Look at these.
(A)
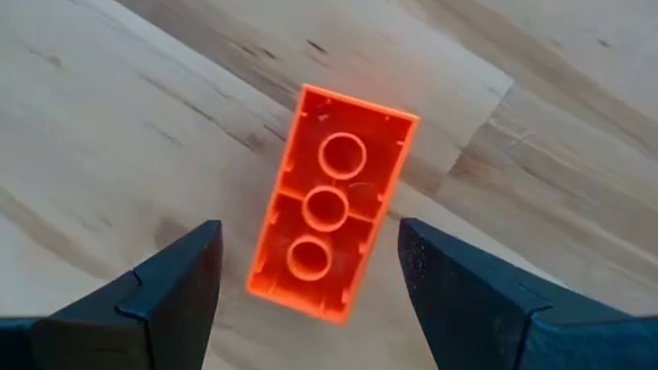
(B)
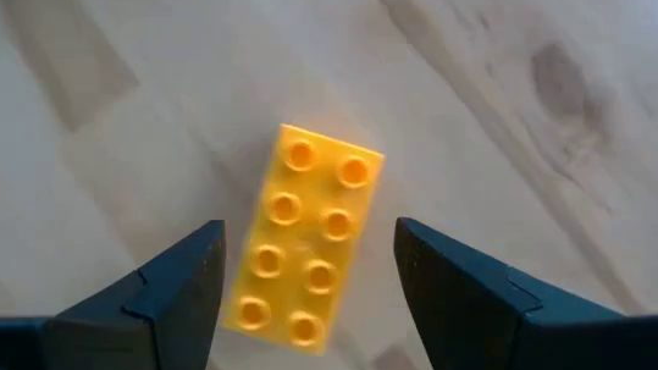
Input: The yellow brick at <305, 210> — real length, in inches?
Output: 2.4 inches or so.
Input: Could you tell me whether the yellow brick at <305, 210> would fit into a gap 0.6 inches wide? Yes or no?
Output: no
